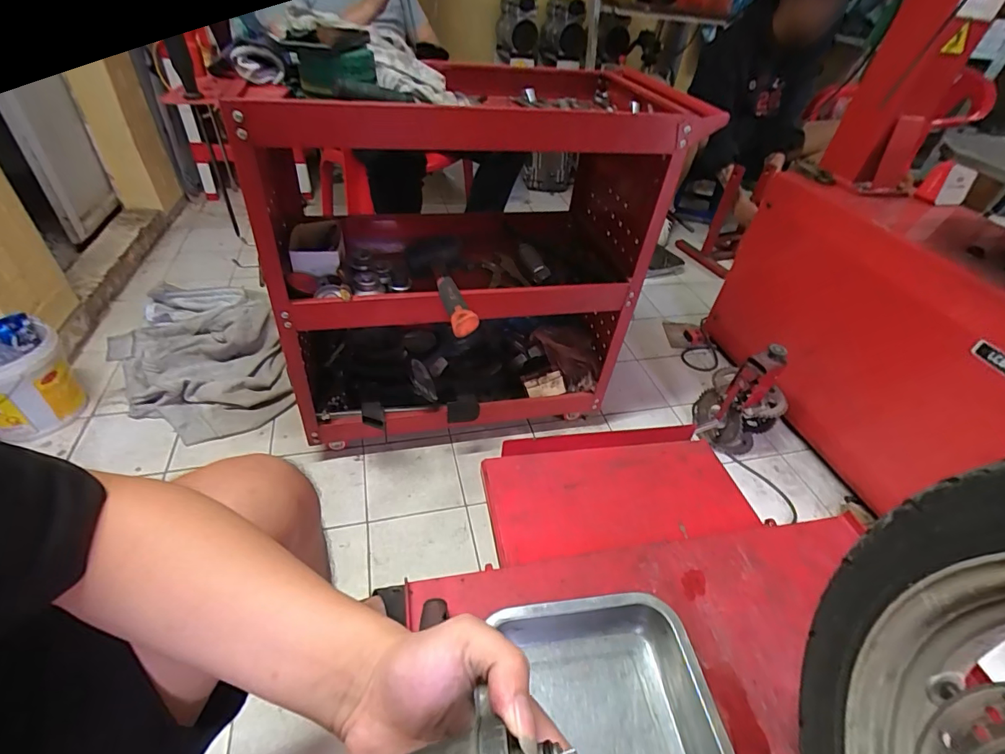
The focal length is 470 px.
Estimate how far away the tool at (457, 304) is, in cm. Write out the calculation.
Edges: (446, 275), (468, 336)
True size parallel to the image plane ≈ 10.7 cm
Size in pixels = sqrt((468 - 446)^2 + (336 - 275)^2) = 65 px
Distance = focal length * true size / size in pixels = 470 * 10.7 / 65 = 77.4 cm
